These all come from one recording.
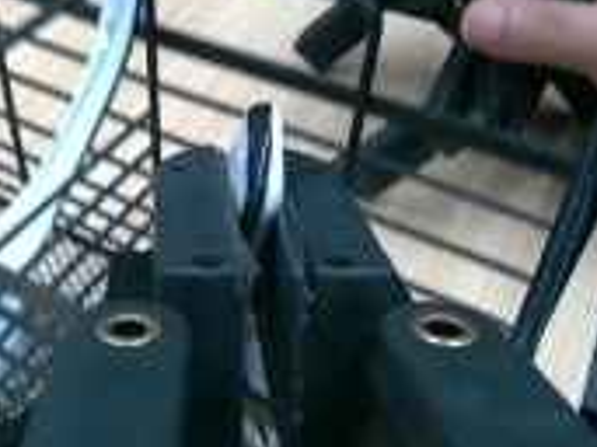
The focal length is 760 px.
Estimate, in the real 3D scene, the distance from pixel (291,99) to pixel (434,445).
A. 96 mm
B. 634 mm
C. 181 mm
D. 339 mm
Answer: D. 339 mm
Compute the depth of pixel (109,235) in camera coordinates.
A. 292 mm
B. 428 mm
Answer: A. 292 mm
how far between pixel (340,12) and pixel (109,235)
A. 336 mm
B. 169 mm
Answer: B. 169 mm
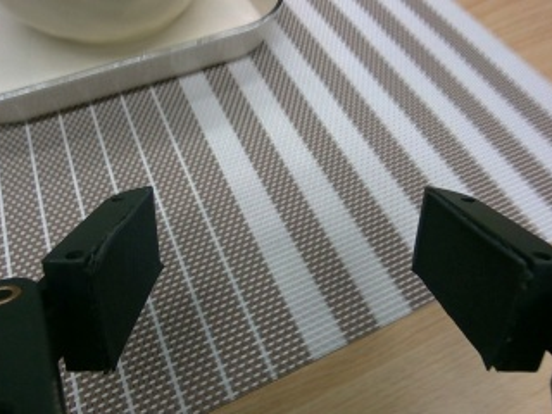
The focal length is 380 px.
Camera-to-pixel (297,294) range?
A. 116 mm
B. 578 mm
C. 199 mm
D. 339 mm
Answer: A. 116 mm
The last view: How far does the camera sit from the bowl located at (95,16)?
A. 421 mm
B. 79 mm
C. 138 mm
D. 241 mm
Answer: C. 138 mm
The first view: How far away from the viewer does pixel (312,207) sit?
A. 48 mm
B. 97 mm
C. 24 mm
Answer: B. 97 mm
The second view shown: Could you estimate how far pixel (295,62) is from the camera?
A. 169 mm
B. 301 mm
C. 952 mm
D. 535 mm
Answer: A. 169 mm
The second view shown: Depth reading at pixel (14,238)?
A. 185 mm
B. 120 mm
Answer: B. 120 mm
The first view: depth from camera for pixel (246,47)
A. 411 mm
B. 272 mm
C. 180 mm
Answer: A. 411 mm
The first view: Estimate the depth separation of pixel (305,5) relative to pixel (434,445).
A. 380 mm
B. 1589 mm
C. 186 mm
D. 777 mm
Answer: A. 380 mm
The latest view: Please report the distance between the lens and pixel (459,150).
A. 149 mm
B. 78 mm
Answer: A. 149 mm
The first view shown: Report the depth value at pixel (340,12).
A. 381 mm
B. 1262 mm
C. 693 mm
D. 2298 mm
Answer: A. 381 mm
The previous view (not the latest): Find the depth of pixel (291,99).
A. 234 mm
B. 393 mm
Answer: B. 393 mm
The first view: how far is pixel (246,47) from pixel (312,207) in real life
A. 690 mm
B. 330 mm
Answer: B. 330 mm
